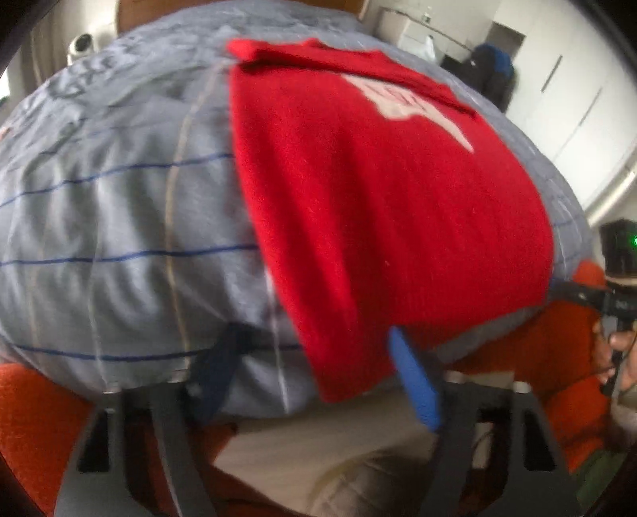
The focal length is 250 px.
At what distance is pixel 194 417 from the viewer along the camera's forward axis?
0.05 meters

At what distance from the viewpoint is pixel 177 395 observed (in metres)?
0.06

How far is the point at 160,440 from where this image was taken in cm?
3.8

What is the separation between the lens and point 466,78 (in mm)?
1231

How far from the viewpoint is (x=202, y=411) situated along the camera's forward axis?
57 millimetres

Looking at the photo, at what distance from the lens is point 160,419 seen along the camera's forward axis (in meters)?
0.04

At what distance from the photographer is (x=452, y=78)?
0.43 metres

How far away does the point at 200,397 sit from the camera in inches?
2.26

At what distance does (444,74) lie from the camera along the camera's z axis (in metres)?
0.42
